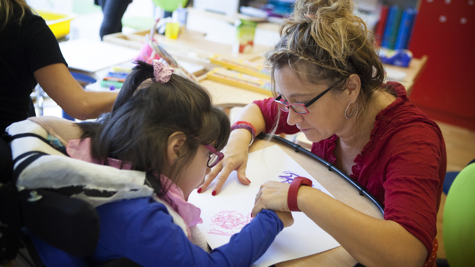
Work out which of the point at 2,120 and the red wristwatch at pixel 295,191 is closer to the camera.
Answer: The red wristwatch at pixel 295,191
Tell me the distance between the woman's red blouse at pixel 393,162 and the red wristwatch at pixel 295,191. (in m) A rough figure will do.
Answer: 0.22 metres
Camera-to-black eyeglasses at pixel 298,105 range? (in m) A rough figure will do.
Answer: 1.01 metres
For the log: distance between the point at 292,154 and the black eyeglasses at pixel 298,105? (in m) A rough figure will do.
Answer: 0.17 metres
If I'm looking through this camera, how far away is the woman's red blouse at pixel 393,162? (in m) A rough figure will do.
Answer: 0.92 metres
